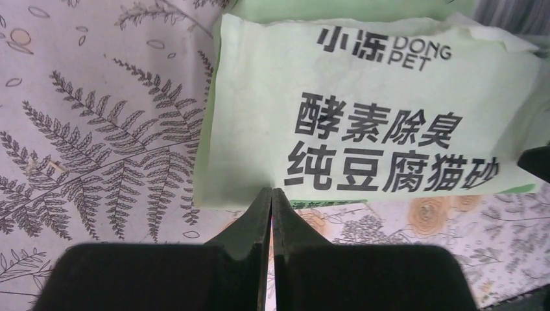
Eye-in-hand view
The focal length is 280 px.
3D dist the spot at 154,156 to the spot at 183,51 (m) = 0.060
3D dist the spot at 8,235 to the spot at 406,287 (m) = 0.186
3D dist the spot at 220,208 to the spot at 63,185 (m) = 0.082
